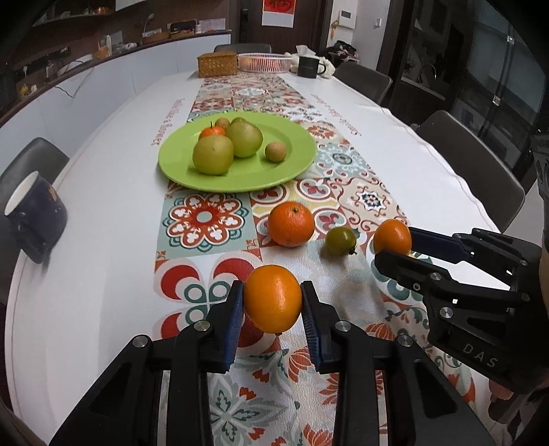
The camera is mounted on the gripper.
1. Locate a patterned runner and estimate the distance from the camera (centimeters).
(206,220), 20.9 centimetres
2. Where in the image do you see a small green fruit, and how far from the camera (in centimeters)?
(340,241), 17.8 centimetres
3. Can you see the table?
yep
